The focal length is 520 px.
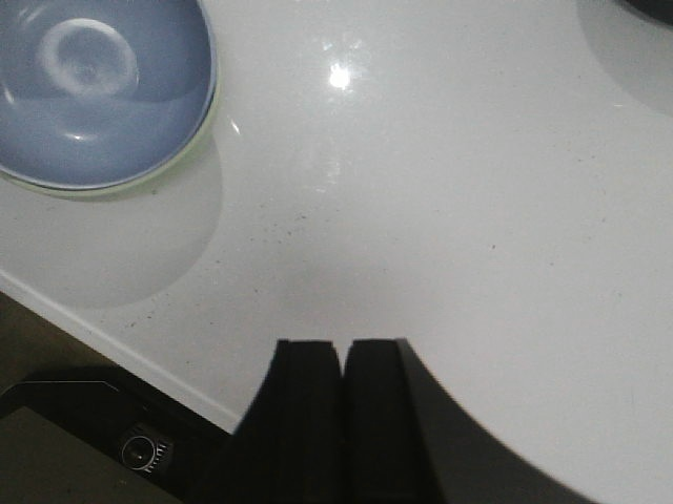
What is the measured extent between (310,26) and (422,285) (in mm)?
189

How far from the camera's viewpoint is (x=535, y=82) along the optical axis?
0.352 meters

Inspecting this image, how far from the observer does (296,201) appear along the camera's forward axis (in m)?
0.318

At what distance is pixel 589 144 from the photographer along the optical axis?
34.2 centimetres

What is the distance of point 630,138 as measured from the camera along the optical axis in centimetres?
34.6

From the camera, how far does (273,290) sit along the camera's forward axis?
0.303m

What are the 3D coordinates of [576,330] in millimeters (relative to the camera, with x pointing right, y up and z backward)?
(145, -54, -310)

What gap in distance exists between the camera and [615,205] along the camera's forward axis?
13.09 inches

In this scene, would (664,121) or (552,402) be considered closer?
(552,402)

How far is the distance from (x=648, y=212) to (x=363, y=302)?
193mm

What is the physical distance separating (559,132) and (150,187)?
264mm

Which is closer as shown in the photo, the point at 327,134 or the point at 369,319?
the point at 369,319

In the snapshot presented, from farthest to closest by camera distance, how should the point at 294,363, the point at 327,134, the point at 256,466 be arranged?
the point at 327,134, the point at 294,363, the point at 256,466

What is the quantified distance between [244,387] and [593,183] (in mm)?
251

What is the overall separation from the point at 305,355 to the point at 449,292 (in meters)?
0.220

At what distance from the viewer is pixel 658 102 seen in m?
0.355

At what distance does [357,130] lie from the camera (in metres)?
0.333

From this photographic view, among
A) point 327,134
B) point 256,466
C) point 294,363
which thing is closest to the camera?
point 256,466

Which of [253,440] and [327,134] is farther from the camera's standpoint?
[327,134]

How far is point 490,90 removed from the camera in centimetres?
34.8

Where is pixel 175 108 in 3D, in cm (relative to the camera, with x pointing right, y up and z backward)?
(-9.1, 7.6, -29.9)

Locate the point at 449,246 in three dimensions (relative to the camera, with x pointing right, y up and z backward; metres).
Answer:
(0.071, -0.004, -0.318)

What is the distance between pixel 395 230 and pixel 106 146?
6.96 inches
